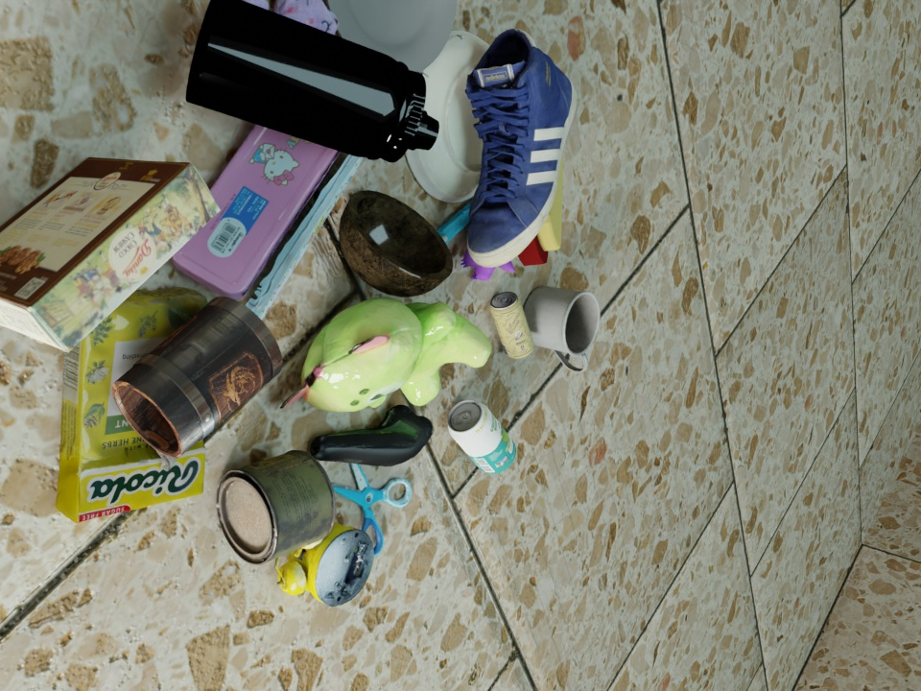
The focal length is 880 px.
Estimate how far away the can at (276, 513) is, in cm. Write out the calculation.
Edge pixels: (219, 522), (331, 485)
Real span ≈ 11.0 cm
Span in pixels = sqrt((331 - 219)^2 + (522 - 485)^2) = 118 px
Depth = focal length * real span / span in pixels = 880 * 11.0 / 118 = 82.0 cm
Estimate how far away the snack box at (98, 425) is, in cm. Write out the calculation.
Edge pixels: (135, 291), (133, 509)
Real span ≈ 17.7 cm
Span in pixels = sqrt((135 - 133)^2 + (509 - 291)^2) = 218 px
Depth = focal length * real span / span in pixels = 880 * 17.7 / 218 = 71.4 cm
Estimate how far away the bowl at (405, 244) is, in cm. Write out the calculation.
Edge pixels: (339, 245), (447, 245)
Real span ≈ 10.6 cm
Span in pixels = 447 - 339 = 108 px
Depth = focal length * real span / span in pixels = 880 * 10.6 / 108 = 86.4 cm
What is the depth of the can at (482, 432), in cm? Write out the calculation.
Edge pixels: (455, 404), (507, 469)
Real span ≈ 10.0 cm
Span in pixels = sqrt((507 - 455)^2 + (469 - 404)^2) = 83 px
Depth = focal length * real span / span in pixels = 880 * 10.0 / 83 = 106.0 cm
